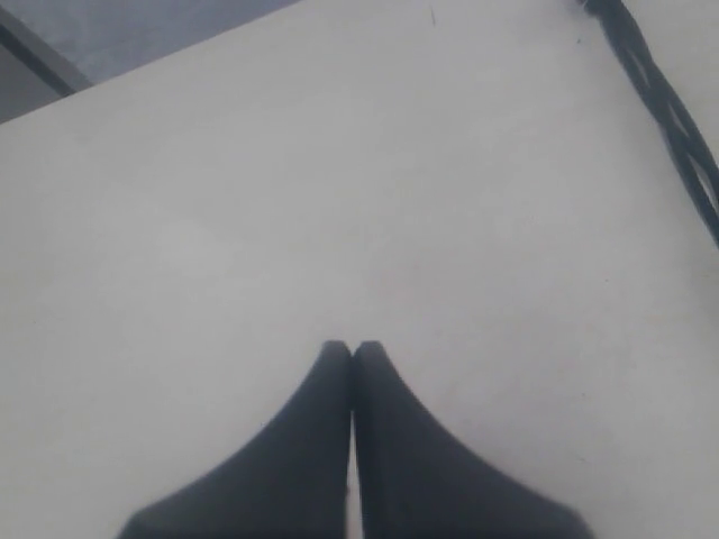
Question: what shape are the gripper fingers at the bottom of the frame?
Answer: They taper from a wide base to narrow tips that nearly meet in the middle.

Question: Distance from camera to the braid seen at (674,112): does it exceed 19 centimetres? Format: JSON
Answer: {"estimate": true}

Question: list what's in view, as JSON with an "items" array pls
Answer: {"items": ["dark twisted cord", "pale flat surface", "dark gripper fingers", "grey area beyond the surface's edge"]}

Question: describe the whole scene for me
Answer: The camera looks down at a mostly bare, pale surface, with dark gripper fingers coming in from the bottom. A dark twisted cord runs along the upper right and out of the right side of the frame. In the upper left, the surface ends and a grey area shows beyond it.

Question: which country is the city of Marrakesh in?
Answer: Marrakesh is in Morocco.

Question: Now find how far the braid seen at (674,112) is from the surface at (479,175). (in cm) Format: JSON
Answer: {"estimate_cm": 13.0}

